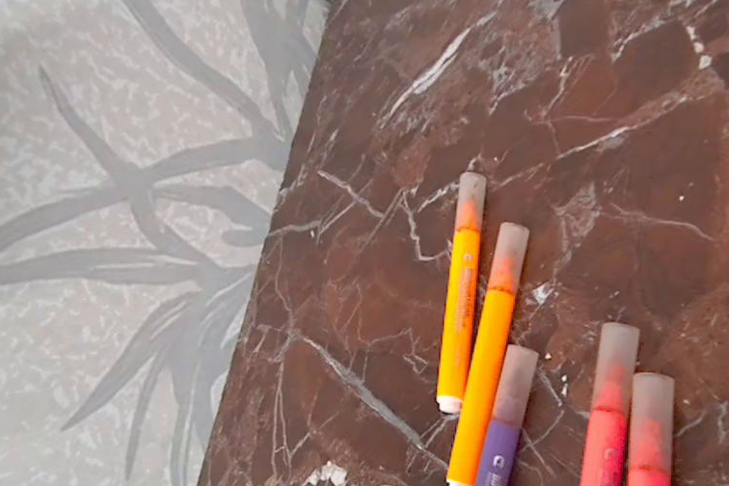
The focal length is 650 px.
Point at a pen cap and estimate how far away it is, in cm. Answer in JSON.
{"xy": [650, 428], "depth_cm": 24.8}
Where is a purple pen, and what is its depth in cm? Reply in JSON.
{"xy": [521, 361], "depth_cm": 31.2}
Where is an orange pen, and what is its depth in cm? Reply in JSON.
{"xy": [508, 252], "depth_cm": 34.1}
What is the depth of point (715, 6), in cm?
29.5
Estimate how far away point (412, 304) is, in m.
0.414
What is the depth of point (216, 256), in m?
0.675
